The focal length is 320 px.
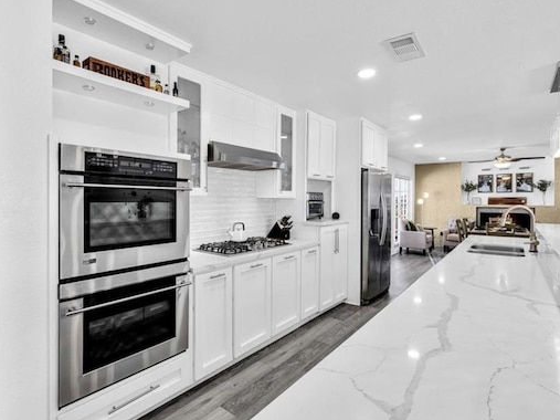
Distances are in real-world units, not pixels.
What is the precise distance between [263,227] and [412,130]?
2.96 m

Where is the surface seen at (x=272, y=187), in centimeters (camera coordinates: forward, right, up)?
(352, -8, 25)

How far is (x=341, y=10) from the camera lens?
5.97ft

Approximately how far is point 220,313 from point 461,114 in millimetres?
3805

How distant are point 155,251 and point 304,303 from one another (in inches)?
76.1

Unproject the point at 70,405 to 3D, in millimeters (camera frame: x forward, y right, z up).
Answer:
(1674, -1078, -1003)

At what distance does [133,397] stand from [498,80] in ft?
12.5

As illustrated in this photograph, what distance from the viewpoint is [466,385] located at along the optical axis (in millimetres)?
741

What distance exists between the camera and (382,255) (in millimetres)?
4581

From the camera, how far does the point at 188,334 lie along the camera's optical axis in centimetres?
220

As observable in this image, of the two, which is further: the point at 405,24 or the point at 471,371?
the point at 405,24

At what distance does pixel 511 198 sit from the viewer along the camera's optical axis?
8.50 m

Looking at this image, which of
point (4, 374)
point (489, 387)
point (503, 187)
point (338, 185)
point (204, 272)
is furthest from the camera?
point (503, 187)

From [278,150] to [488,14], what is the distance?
85.0 inches

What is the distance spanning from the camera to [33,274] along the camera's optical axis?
1.54 m

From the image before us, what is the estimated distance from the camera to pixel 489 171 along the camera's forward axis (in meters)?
8.84

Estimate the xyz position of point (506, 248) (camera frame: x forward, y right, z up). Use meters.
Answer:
(2.78, 2.01, -0.34)

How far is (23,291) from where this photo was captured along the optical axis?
1.52 m

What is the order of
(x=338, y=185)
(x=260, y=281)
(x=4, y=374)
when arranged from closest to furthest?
(x=4, y=374)
(x=260, y=281)
(x=338, y=185)

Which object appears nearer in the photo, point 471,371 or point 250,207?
point 471,371

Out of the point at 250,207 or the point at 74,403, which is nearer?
the point at 74,403

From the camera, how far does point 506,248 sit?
2.78 metres

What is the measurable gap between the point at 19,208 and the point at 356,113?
3.51 metres
